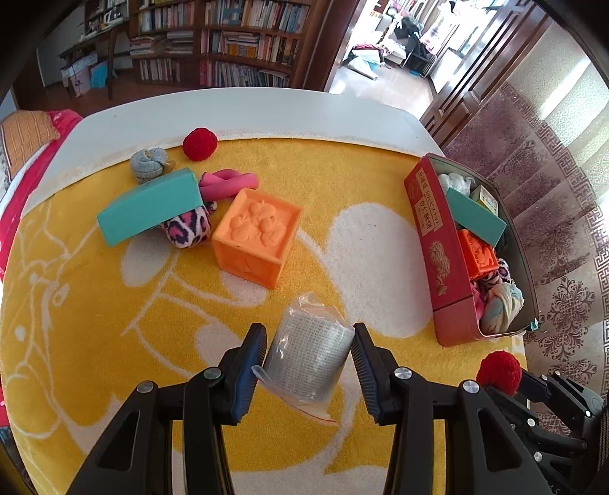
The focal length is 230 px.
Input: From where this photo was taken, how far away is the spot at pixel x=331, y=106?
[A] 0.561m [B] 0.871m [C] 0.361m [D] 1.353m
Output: [C] 0.361m
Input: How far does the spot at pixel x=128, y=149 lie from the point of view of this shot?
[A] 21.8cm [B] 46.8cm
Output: [A] 21.8cm
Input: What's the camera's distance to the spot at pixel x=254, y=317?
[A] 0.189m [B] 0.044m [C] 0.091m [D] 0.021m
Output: [A] 0.189m
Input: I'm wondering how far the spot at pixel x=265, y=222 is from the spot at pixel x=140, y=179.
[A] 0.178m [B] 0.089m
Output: [A] 0.178m
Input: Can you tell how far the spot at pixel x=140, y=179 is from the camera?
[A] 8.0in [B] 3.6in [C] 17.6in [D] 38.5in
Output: [A] 8.0in
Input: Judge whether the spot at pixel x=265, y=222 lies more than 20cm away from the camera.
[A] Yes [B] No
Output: [B] No
